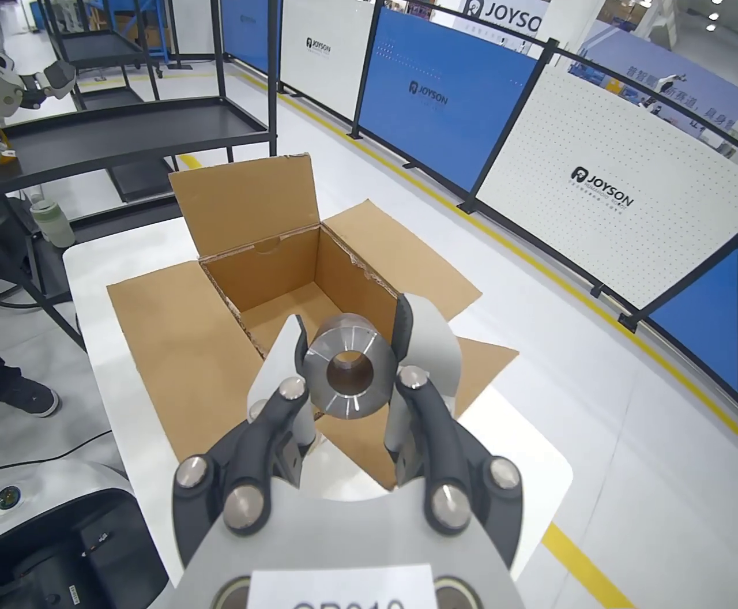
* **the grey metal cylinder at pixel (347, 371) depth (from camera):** 12.1 cm.
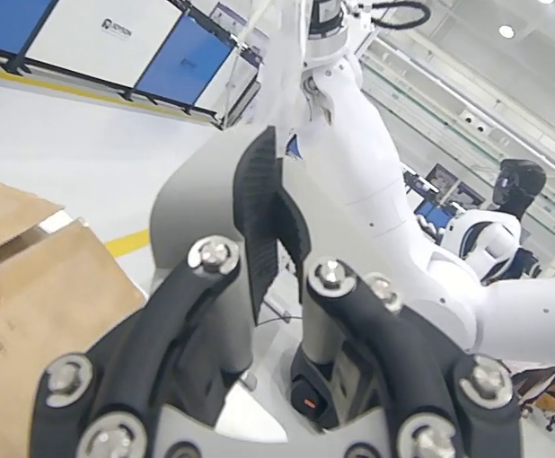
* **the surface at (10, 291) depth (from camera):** 33.7 cm.
